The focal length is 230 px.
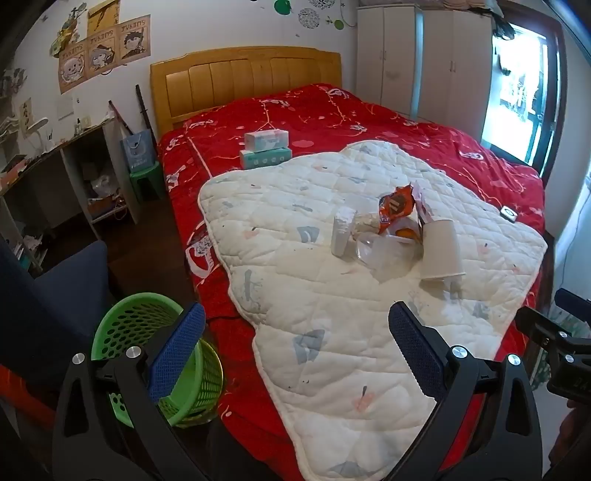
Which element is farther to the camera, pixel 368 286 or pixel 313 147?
pixel 313 147

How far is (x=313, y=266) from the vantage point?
328 millimetres

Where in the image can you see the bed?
[425, 122]

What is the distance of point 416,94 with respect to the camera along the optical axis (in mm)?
1601

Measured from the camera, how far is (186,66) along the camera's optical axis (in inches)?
46.34

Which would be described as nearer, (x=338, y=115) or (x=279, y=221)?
(x=279, y=221)

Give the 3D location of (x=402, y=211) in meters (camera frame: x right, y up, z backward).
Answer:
(0.167, 0.044, -0.333)

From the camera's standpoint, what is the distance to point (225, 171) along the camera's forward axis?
65.3cm

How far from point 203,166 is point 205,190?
20.1 cm

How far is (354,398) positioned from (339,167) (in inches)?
22.90

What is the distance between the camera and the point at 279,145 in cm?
67.3

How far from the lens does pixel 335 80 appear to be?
1837 mm

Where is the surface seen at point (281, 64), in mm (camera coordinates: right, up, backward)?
(-134, 1498, -1535)

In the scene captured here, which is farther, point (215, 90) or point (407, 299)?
point (215, 90)

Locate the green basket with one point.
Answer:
(148,333)

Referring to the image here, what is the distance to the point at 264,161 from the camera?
26.35 inches

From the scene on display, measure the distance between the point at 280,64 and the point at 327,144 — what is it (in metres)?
1.34

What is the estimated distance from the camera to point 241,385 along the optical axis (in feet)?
0.85

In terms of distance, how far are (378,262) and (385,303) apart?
3.01 inches
